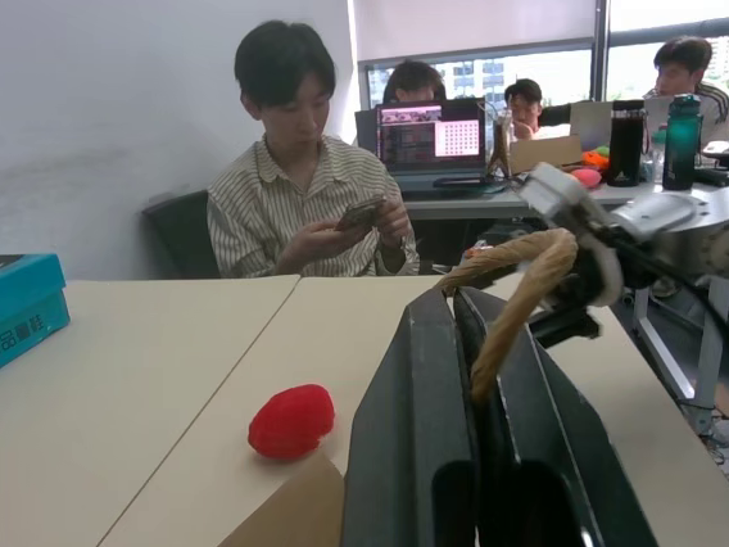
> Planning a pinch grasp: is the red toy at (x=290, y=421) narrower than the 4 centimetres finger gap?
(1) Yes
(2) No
2
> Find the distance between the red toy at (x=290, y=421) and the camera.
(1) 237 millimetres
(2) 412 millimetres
2
